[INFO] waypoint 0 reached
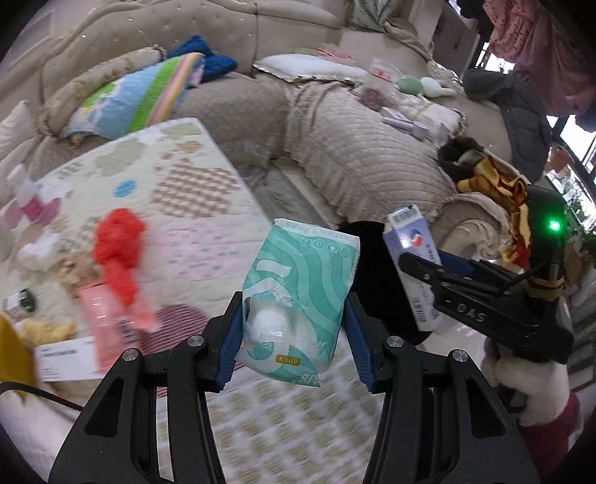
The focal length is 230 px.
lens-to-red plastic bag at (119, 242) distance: 19 centimeters
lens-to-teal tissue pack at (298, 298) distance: 11 centimeters
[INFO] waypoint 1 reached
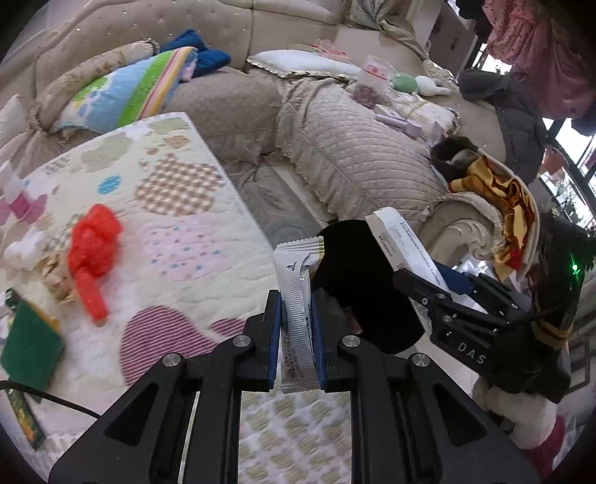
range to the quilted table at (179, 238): 24 centimeters
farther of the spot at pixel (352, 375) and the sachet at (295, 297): The sachet at (295, 297)
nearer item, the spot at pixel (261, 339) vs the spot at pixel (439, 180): The spot at pixel (261, 339)
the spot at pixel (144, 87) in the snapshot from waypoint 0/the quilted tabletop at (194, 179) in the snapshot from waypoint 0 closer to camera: The quilted tabletop at (194, 179) in the snapshot from waypoint 0
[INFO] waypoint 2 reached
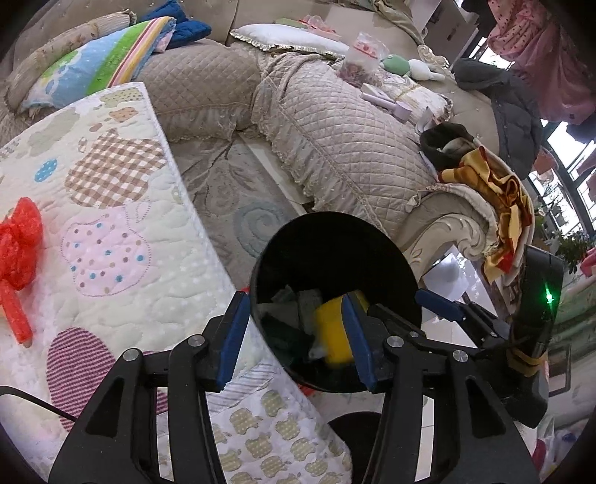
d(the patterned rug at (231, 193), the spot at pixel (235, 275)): 33 centimeters
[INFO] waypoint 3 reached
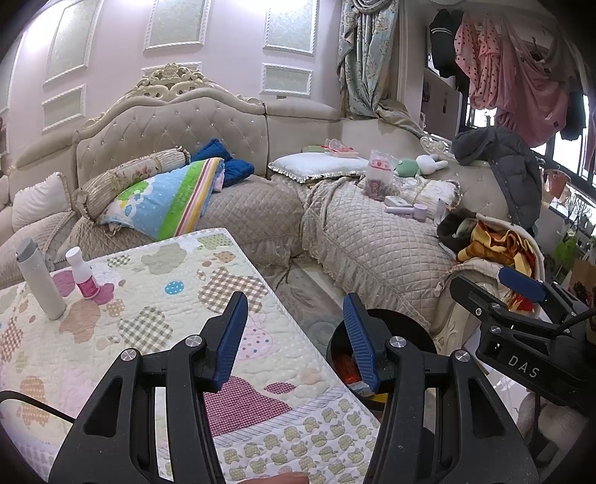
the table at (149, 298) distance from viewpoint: 37 centimeters
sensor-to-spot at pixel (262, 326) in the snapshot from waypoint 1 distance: 9 centimeters
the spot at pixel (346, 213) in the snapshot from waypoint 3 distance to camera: 106 centimeters
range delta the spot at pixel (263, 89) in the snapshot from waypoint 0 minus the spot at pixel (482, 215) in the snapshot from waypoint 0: 47 centimeters
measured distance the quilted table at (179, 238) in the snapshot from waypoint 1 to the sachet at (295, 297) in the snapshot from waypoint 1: 18 centimeters
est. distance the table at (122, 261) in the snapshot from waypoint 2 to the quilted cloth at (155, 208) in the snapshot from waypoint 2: 6 centimeters
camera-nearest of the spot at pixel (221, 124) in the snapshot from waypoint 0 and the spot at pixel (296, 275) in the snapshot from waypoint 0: The spot at pixel (296, 275) in the snapshot from waypoint 0
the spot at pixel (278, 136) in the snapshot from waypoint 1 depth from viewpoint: 106 centimeters
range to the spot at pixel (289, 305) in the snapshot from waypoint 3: 106 centimeters
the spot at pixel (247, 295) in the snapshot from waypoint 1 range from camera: 22 centimeters
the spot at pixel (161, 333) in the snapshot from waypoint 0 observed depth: 18 centimeters
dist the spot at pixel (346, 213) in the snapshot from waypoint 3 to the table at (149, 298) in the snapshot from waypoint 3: 90 centimeters
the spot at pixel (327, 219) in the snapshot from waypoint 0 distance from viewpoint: 101 centimeters
